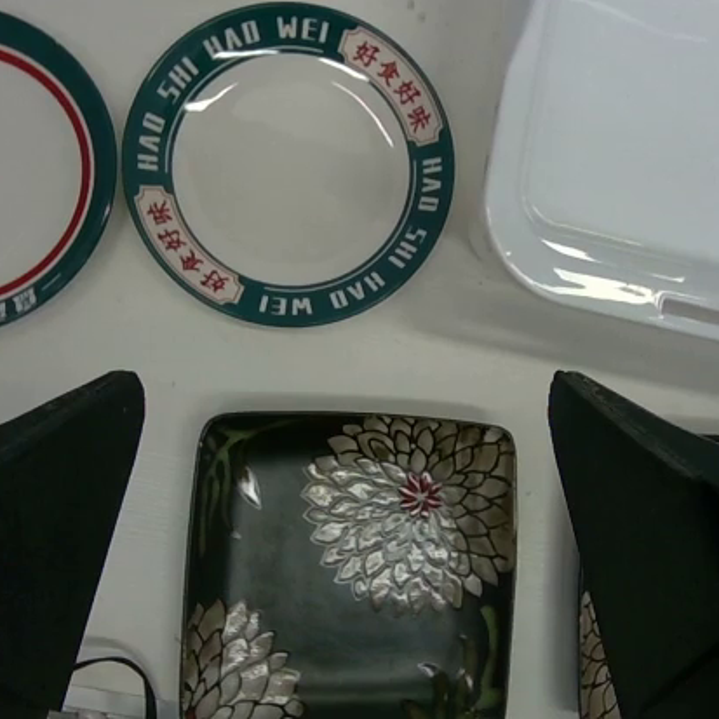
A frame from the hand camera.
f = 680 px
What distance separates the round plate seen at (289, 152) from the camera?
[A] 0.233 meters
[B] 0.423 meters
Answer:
[B] 0.423 meters
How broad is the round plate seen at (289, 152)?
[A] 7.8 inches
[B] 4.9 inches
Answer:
[A] 7.8 inches
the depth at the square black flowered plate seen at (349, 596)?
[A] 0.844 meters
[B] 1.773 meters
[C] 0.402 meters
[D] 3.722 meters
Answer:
[C] 0.402 meters
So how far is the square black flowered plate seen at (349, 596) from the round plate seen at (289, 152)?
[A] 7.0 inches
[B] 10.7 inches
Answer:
[B] 10.7 inches
